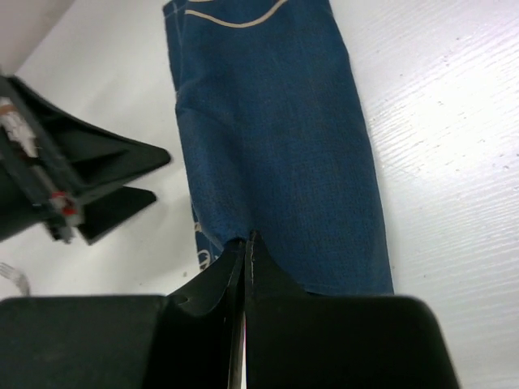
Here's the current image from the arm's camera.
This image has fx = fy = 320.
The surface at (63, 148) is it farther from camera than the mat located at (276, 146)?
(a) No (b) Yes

a

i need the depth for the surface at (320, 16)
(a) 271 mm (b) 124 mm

a

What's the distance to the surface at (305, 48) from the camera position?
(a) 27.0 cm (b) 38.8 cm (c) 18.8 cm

a

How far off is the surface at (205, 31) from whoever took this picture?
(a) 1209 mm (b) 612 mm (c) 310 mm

c

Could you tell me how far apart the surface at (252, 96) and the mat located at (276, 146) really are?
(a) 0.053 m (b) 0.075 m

a

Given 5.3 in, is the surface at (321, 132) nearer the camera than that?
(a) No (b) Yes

a

